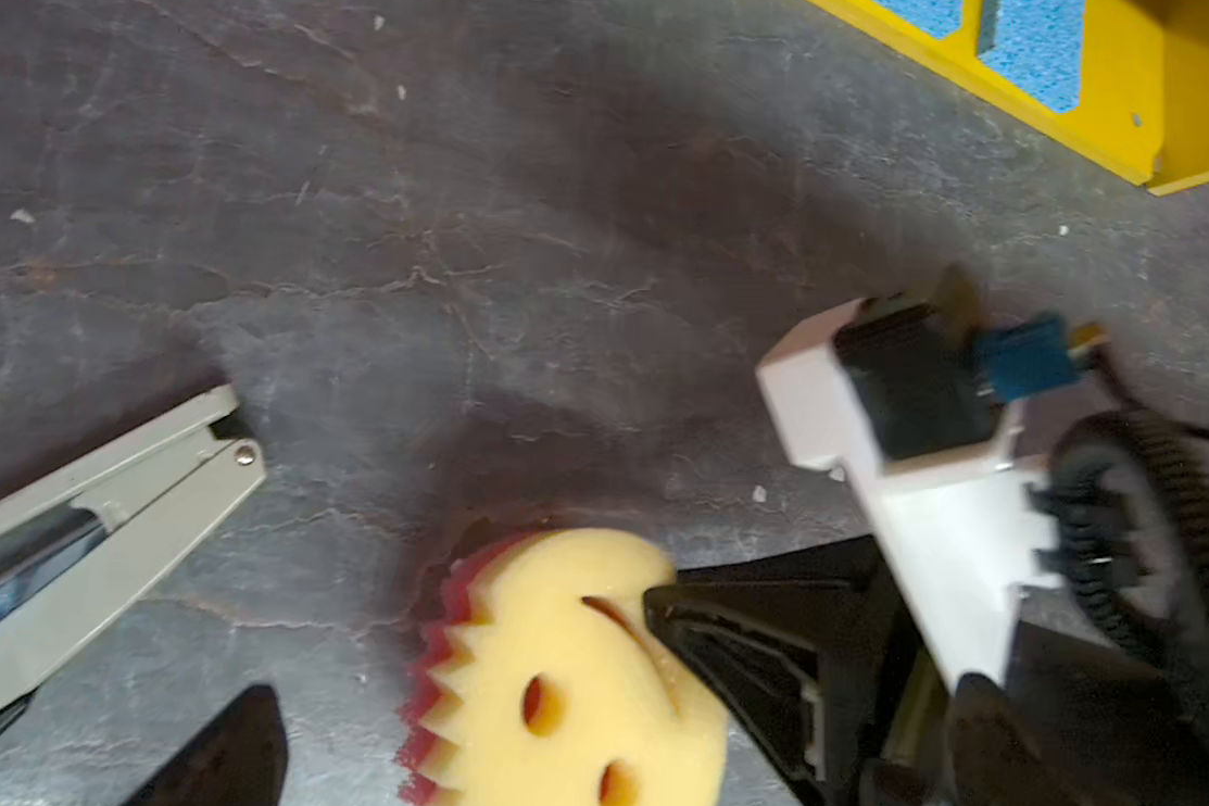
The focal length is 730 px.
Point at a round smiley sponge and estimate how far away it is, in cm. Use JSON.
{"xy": [563, 756], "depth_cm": 20.7}
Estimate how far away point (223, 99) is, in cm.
27.8
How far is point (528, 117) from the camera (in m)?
0.329
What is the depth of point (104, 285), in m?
0.253
